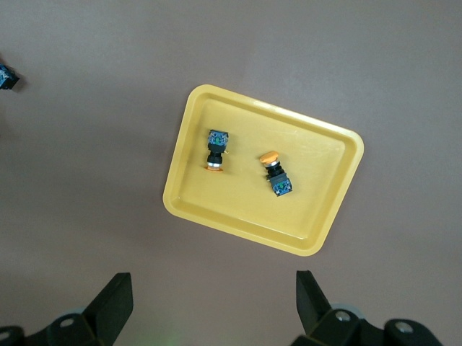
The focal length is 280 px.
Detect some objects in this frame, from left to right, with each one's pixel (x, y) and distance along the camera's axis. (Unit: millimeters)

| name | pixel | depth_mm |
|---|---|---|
| small black plastic part | [214, 157] | 523 |
| small black plastic part | [276, 170] | 522 |
| yellow tray | [320, 159] | 537 |

